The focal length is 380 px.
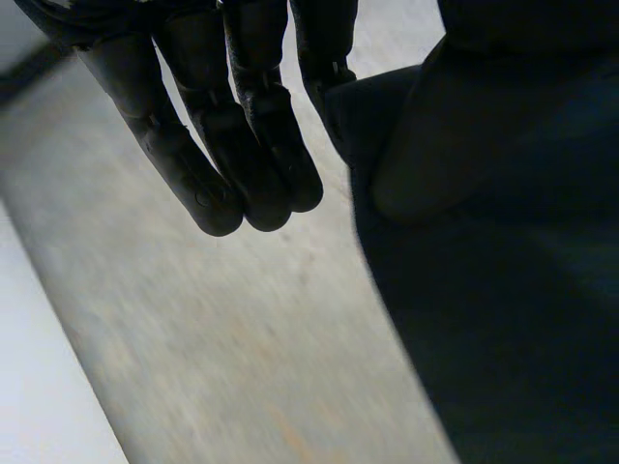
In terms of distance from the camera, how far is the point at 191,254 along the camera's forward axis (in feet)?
2.462

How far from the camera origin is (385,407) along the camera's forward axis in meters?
0.563

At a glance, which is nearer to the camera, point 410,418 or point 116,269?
point 410,418

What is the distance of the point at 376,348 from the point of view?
1.965ft

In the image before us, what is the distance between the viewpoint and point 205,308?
69.9cm

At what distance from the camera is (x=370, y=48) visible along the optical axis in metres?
0.843

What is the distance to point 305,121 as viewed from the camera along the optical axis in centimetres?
79.9

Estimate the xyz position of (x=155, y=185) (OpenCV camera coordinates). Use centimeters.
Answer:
(-34.4, -11.1, 84.0)

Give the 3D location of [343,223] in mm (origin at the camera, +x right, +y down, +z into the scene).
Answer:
(61, -21, 694)

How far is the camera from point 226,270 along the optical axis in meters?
0.718

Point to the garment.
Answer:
[503,290]

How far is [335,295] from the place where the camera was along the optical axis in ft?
2.129

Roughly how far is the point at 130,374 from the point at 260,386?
0.257 metres

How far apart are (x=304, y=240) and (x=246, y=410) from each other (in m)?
0.304

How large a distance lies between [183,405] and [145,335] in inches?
6.02

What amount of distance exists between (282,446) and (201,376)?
0.182 metres
